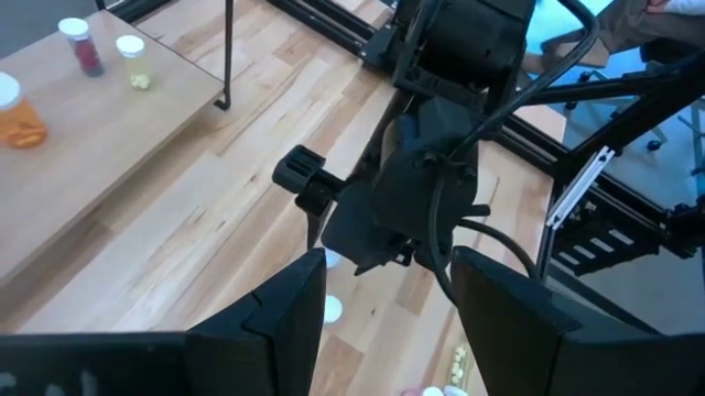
Which is the far one, the surface at 220,249 or the surface at 627,167?
Answer: The surface at 627,167.
Depth reading at the surface at 473,361? A rough figure will do.
Answer: 0.45 m.
What's the camera's distance to the surface at 598,191? A rough figure will do.
Answer: 0.64 m.
Of the two, the surface at 188,226 and the surface at 490,154, which one is farther back?
Answer: The surface at 490,154.
How far is it from the surface at 91,87 over to the surface at 473,361? A rough figure will do.
Answer: 0.57 m.
Give the depth of the surface at 91,87 relative to the camera. A rough figure will do.
Answer: 0.42 m.
